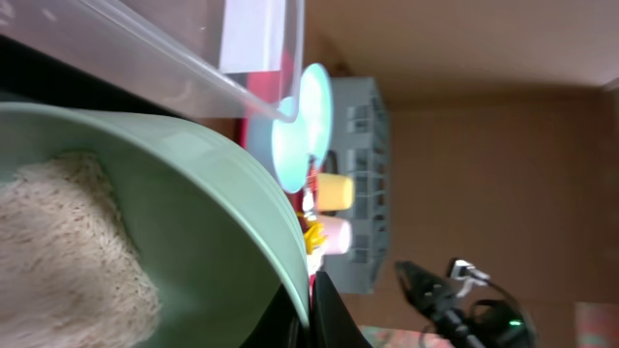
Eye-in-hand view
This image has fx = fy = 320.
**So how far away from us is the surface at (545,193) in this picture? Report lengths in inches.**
About 39.4 inches.

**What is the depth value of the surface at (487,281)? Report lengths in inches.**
About 23.2 inches.

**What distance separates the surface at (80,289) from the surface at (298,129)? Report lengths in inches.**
About 13.8 inches.

